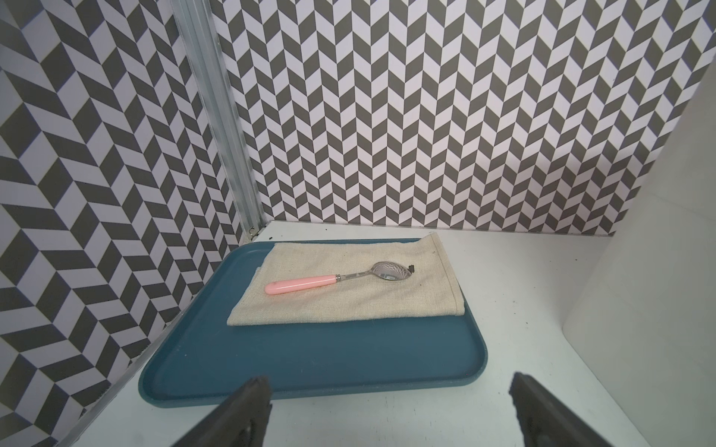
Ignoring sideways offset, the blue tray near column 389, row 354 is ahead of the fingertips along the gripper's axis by 112 mm.
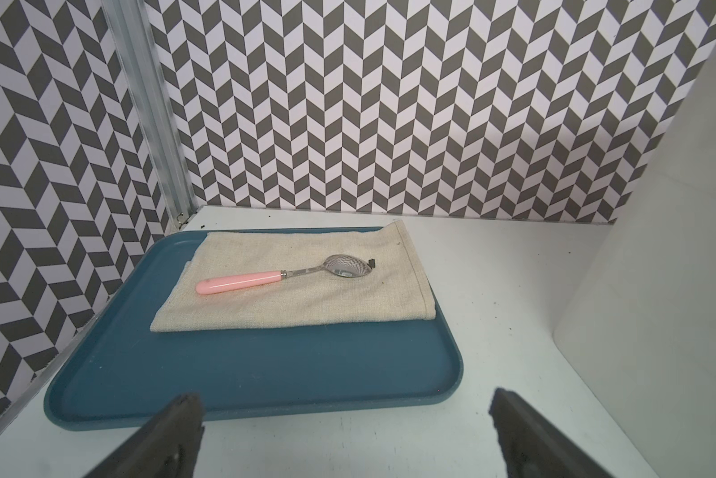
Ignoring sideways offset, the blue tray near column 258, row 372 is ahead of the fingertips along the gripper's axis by 106 mm.
